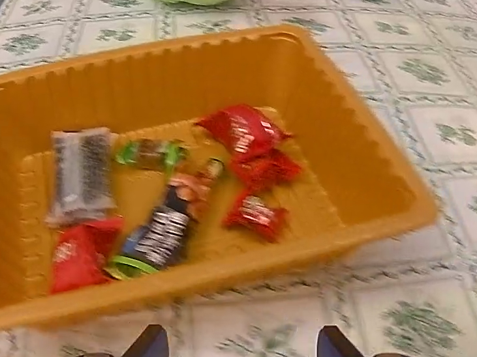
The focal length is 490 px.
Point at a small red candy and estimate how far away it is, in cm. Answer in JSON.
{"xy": [243, 129], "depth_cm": 34.5}
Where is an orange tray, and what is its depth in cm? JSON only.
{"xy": [359, 191], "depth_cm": 31.8}
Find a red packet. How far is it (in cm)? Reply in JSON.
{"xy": [83, 247], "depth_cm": 27.8}
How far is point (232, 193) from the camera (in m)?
0.34
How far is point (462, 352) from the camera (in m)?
0.28
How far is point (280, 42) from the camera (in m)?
0.37
